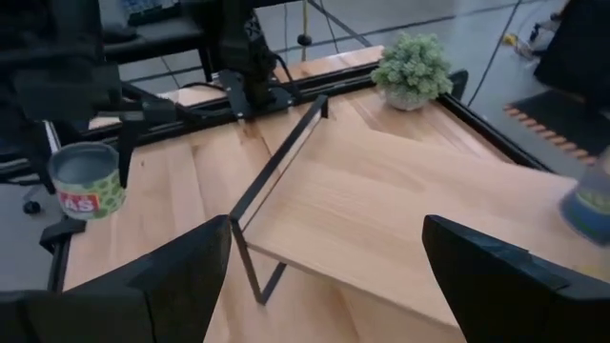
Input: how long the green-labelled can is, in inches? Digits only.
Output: 3.3
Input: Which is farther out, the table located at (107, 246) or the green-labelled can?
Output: table
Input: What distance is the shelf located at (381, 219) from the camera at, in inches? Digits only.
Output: 11.5
